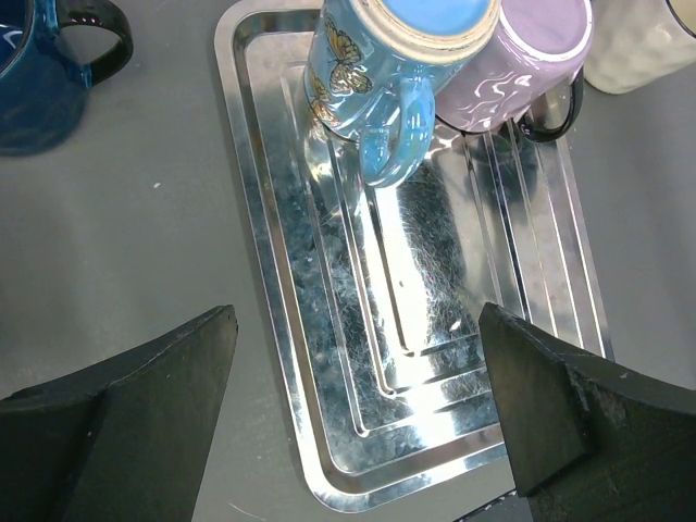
Estimate the left/right move needed to align the gripper with the metal tray @ 381,277. Use inches. Format: JSON Count right as positive.
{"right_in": 0.7}
Exercise: find the lateral displacement from the fingertips to the light blue butterfly mug @ 383,54. Use inches. Format: JSON Count right as positive.
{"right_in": 0.5}
Robot, how far forward along the gripper's pointing direction is the metal tray @ 381,277 from your fingertips? Use inches. Format: JSON
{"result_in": 4.1}
